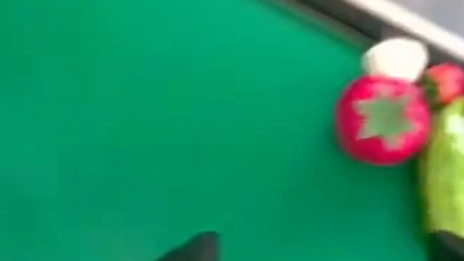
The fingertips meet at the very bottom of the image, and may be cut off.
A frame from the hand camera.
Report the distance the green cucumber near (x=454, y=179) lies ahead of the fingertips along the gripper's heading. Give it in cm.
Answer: 21 centimeters
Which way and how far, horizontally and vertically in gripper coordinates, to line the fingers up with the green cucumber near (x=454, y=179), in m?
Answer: right by 0.11 meters, then down by 0.07 meters
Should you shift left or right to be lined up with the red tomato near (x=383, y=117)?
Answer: right
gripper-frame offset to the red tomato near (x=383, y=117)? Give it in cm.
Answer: right by 6 centimeters, then down by 2 centimeters, then forward by 22 centimeters
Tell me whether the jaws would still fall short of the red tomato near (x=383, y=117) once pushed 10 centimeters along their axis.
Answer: yep
